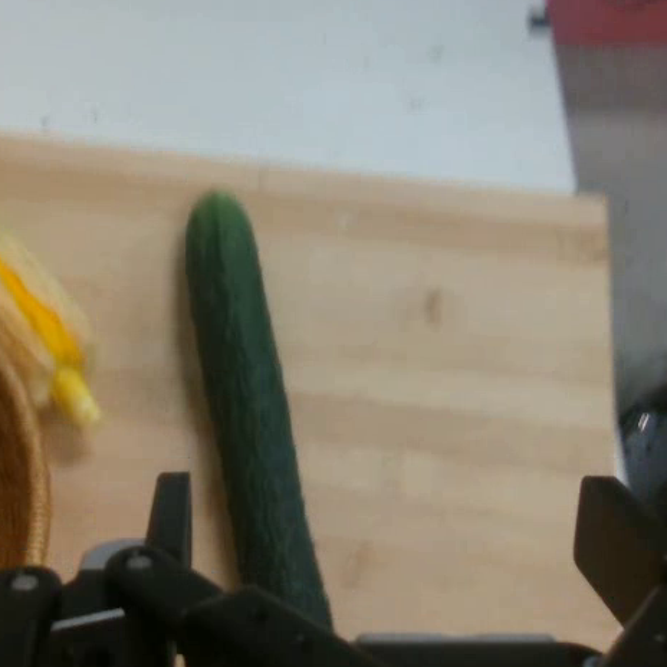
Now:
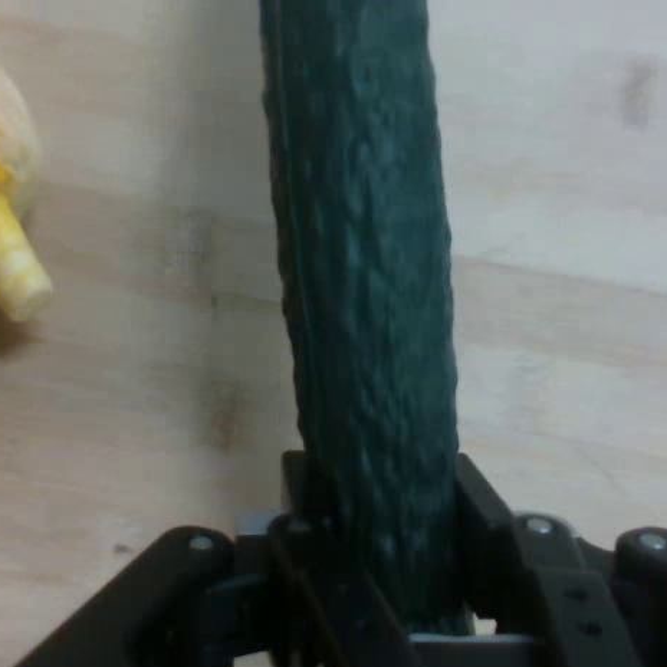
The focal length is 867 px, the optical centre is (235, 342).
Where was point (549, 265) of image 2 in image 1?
[395, 399]
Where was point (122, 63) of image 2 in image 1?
[144, 298]
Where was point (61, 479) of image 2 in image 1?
[110, 541]
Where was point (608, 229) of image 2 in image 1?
[426, 377]
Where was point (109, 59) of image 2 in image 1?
[136, 296]
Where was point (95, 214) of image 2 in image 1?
[129, 382]
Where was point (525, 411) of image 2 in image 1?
[389, 485]
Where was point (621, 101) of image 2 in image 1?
[426, 308]
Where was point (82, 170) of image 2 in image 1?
[121, 357]
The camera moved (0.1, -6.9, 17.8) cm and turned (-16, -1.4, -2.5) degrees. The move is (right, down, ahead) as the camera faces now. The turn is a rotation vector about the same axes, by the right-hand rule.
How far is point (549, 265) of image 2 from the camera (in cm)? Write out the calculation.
Match in image 1: (395, 399)
Lens distortion: small
Corrected for the turn = (395, 399) rotated by (16, 1.4, 2.5) degrees = (423, 161)
Disparity in x = 423 - 549 = -126 px
Pixels from centre = 423 - 235 = 188 px
Depth = (focal length * move right - pixels from centre * move ahead) / disparity = (867 * 0.1 - 188 * 17.8) / (-126) = (86.7 - 3346.4) / (-126) = -3259.7 / (-126) = 25.9 cm
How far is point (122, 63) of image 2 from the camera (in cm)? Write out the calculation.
Match in image 1: (144, 298)
Lens distortion: small
Corrected for the turn = (144, 298) rotated by (16, 1.4, 2.5) degrees = (169, 42)
Disparity in x = 169 - 122 = 47 px
Pixels from centre = 169 - 235 = -66 px
Depth = (focal length * move right - pixels from centre * move ahead) / disparity = (867 * 0.1 - (-66) * 17.8) / 47 = (86.7 - (-1174.8)) / 47 = 1261.5 / 47 = 26.8 cm
